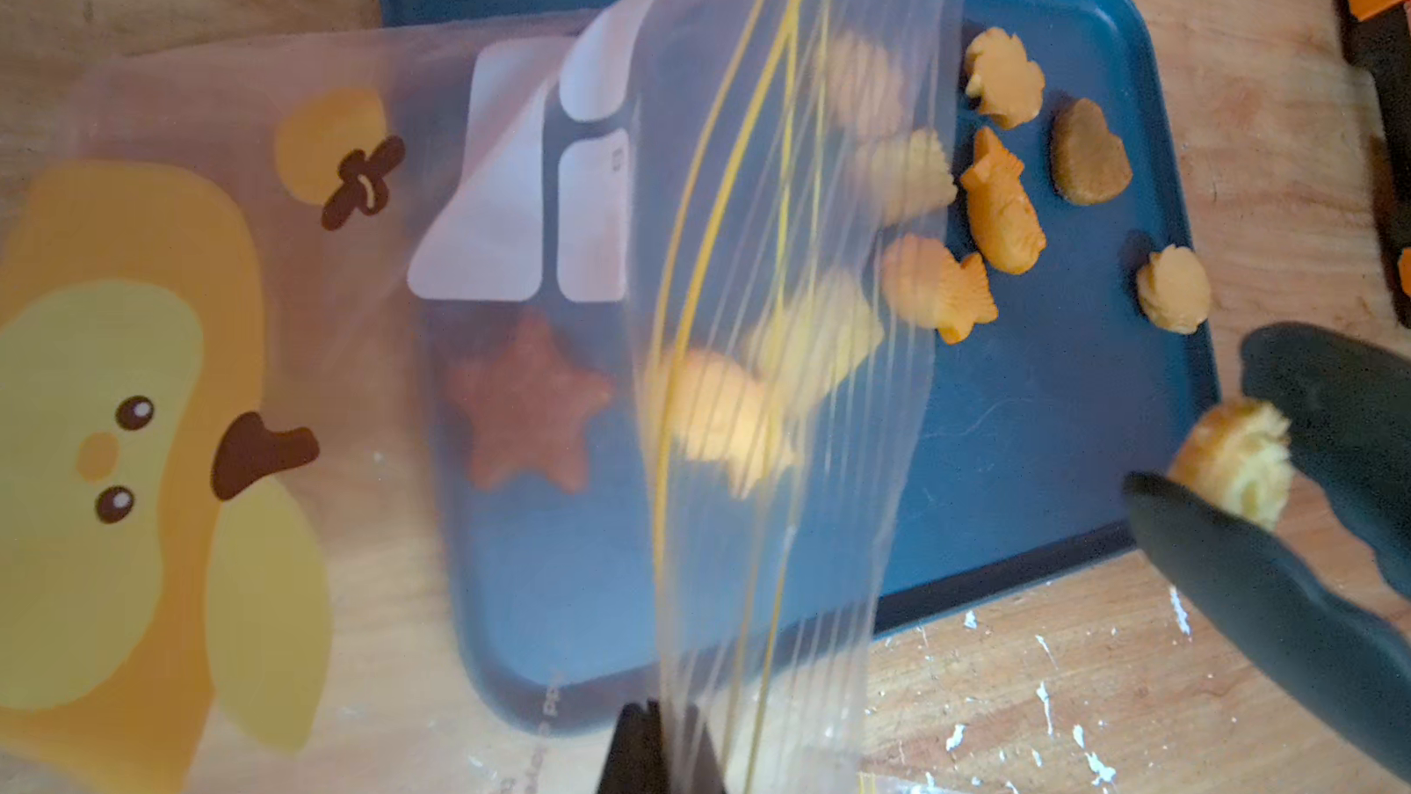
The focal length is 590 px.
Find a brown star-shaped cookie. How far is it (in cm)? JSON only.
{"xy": [527, 397], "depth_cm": 19.5}
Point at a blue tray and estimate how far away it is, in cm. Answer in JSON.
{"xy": [1072, 393], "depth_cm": 28.2}
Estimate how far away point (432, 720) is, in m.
0.179
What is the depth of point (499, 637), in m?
0.186
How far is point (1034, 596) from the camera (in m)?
0.268
